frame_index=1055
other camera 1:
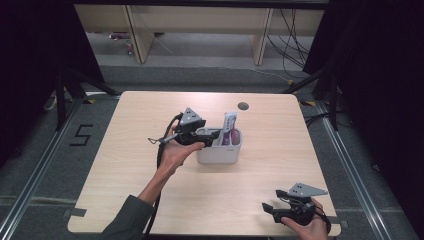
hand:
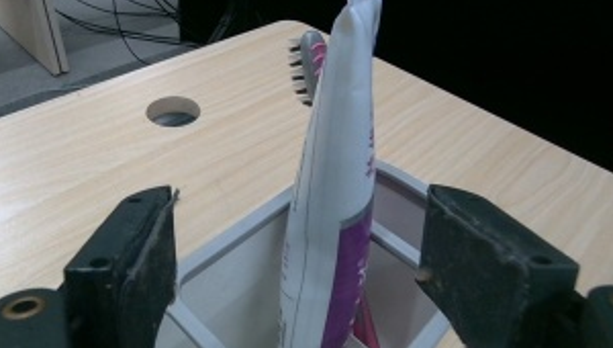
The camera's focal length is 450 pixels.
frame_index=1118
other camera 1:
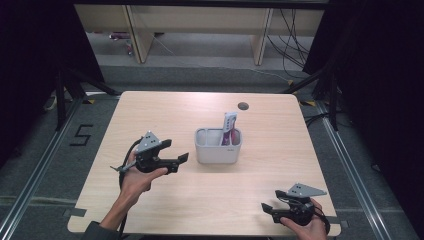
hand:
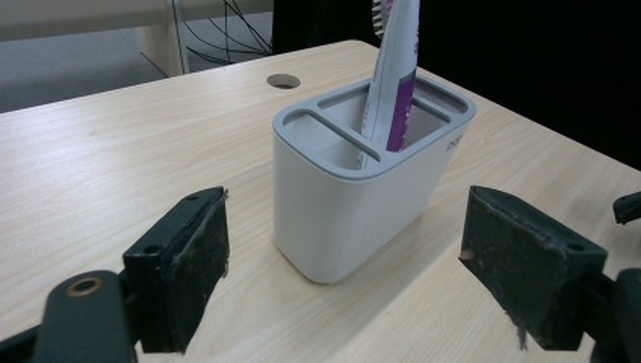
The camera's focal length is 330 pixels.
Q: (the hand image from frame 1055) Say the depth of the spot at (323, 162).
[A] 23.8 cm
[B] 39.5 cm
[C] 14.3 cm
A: C
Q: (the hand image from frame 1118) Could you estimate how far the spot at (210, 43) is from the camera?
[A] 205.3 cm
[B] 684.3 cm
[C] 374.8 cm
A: A
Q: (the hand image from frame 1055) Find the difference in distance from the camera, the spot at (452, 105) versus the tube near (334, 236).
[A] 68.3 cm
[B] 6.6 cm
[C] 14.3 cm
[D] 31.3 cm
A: D
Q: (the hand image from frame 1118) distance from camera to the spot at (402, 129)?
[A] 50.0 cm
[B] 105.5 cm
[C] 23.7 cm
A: C
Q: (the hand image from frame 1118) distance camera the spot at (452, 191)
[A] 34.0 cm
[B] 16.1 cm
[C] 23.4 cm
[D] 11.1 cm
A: A
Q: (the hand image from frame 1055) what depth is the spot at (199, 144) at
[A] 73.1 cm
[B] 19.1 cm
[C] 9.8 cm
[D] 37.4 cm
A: D
